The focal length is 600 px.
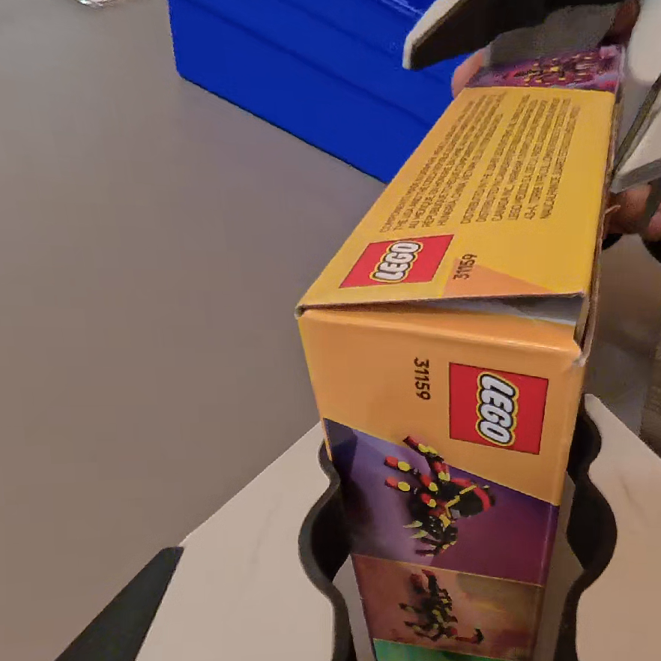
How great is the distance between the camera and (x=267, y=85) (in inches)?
18.23

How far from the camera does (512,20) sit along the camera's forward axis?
0.601ft

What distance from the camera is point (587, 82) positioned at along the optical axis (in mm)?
160

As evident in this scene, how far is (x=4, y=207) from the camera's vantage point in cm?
35.1

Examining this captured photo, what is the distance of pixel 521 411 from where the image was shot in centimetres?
9.1

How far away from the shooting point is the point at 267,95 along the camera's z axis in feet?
1.534

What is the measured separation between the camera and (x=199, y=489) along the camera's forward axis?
23.8 cm

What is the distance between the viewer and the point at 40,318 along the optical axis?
0.297 m
